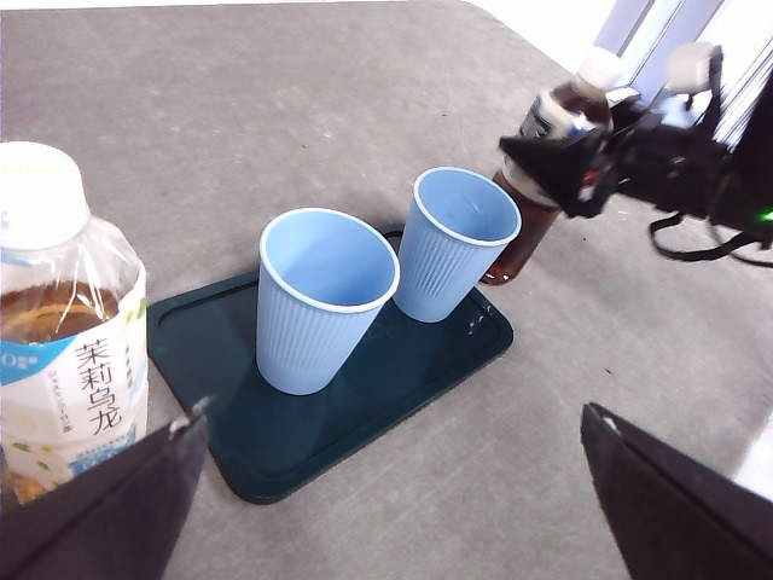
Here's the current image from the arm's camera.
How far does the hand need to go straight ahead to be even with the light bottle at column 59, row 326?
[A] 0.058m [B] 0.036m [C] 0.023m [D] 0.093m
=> A
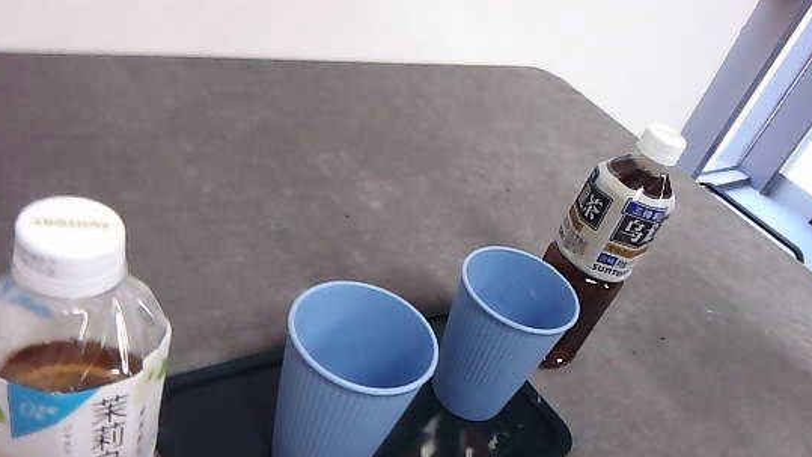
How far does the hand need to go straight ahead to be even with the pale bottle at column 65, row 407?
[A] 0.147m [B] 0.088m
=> B
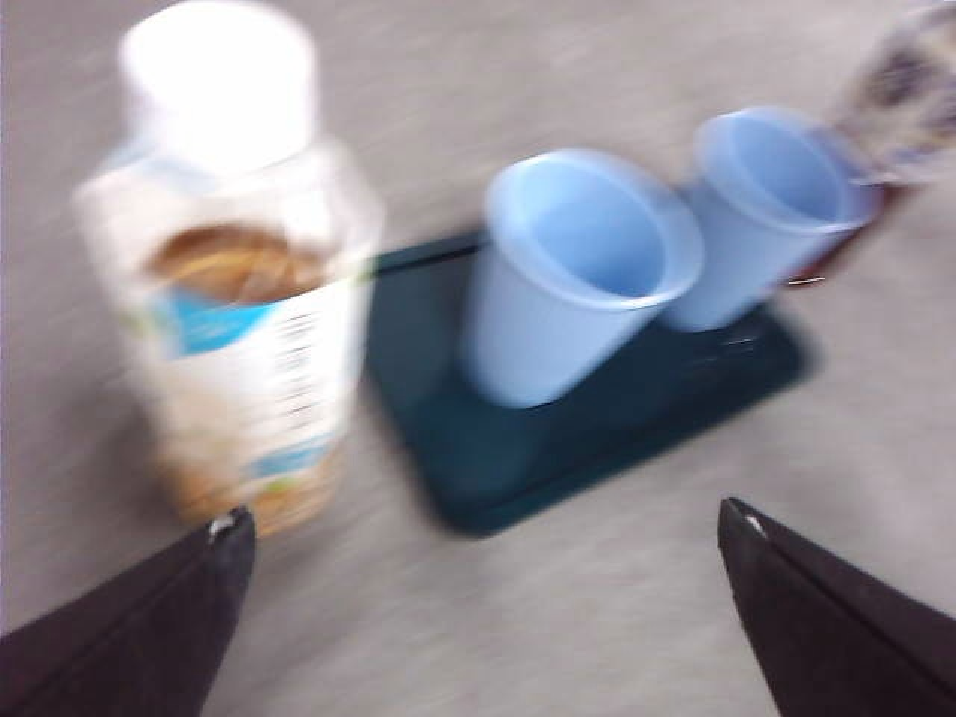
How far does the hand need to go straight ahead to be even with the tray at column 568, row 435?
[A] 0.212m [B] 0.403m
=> A
